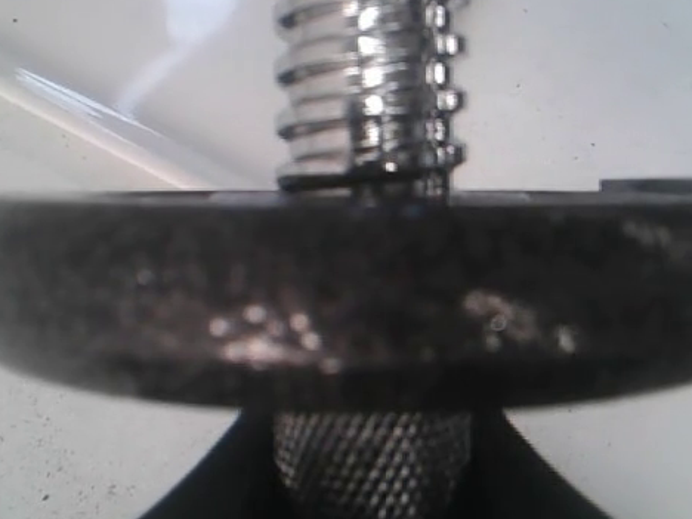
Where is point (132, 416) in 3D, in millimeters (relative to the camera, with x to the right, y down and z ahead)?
(-61, 45, 214)

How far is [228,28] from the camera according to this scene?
0.293 m

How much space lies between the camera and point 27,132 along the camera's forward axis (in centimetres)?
25.3

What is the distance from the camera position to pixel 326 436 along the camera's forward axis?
84mm

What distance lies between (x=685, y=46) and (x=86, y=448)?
313 mm

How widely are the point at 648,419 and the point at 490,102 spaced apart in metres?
0.139

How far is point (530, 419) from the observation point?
0.789 feet

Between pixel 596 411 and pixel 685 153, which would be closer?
pixel 596 411

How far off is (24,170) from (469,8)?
0.205 m

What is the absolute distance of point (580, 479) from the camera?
0.768 ft

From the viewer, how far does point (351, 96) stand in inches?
3.18

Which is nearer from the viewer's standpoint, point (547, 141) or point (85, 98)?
point (85, 98)

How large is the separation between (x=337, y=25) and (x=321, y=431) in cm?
4.6

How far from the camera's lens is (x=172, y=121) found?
0.872ft

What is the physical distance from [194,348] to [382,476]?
31mm

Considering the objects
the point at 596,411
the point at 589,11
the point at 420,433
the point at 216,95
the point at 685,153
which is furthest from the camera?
the point at 589,11

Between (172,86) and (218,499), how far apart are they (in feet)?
0.725

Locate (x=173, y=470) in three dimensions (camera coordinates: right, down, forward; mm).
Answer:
(-48, 59, 209)

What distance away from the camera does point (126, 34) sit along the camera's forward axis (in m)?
0.281

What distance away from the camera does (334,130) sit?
3.22 inches

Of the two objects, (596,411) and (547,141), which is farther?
(547,141)

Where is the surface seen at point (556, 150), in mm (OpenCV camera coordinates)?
(87, -45, 299)

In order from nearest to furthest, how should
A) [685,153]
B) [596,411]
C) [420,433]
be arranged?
1. [420,433]
2. [596,411]
3. [685,153]
